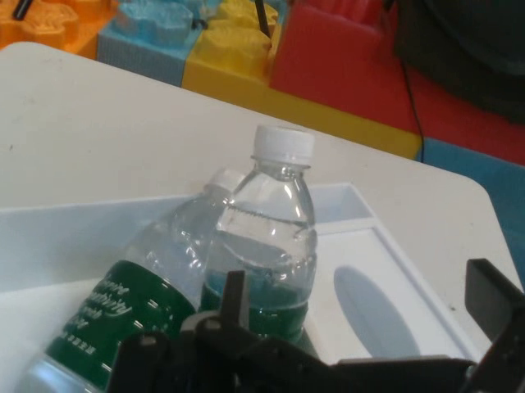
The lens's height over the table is 0.310 m.
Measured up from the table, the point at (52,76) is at 0.000 m.
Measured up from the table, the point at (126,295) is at 0.081 m.
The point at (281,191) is 0.151 m above the table.
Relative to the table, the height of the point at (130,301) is 0.081 m.
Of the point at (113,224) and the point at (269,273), the point at (269,273) is higher.
